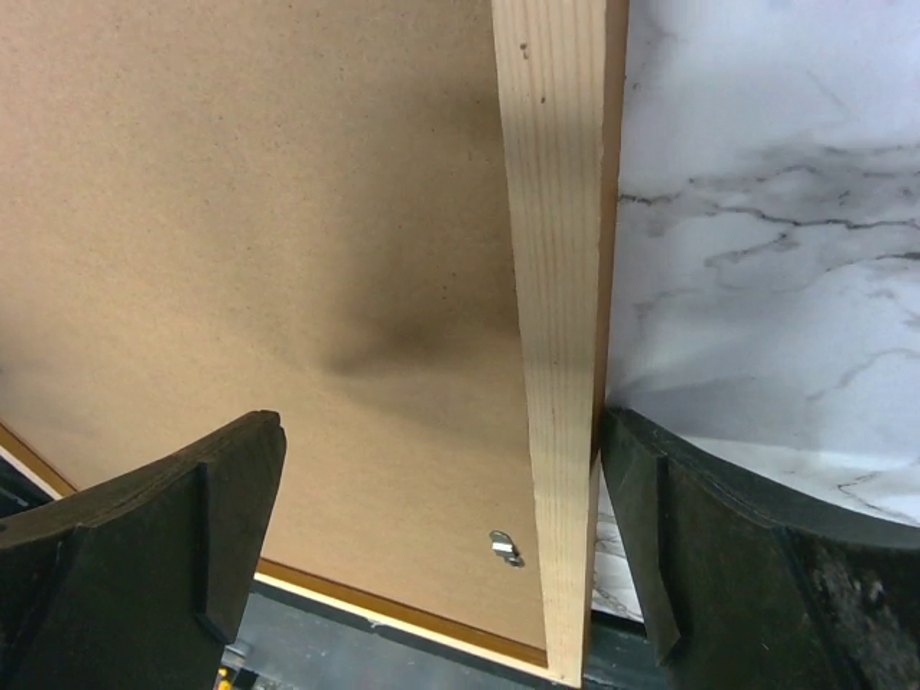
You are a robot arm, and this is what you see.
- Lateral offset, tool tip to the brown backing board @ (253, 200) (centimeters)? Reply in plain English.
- The lateral move that lines the hand up with the brown backing board @ (253, 200) is 4.6 centimeters to the left.
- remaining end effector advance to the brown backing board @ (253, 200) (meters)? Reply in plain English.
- The forward distance from the fingertips along the gripper's pointing direction to the brown backing board @ (253, 200) is 0.037 meters.
